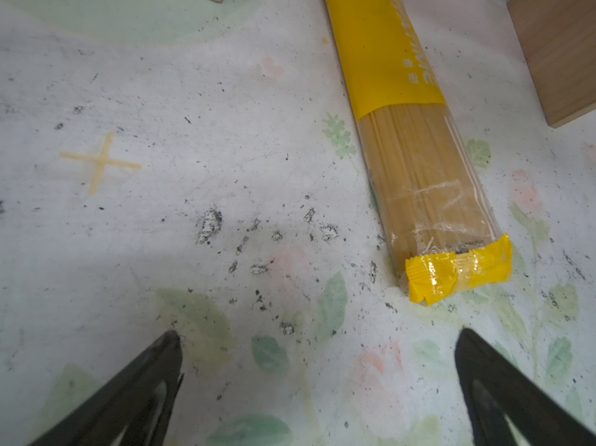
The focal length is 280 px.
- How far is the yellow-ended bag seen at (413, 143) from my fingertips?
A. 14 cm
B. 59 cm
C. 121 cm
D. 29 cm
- A.
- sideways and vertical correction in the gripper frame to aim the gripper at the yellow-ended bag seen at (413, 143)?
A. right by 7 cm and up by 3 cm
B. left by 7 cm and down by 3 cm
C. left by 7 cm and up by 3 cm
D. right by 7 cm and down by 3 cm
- A.
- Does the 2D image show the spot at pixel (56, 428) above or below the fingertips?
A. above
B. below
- B.
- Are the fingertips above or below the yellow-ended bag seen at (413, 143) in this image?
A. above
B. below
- B.
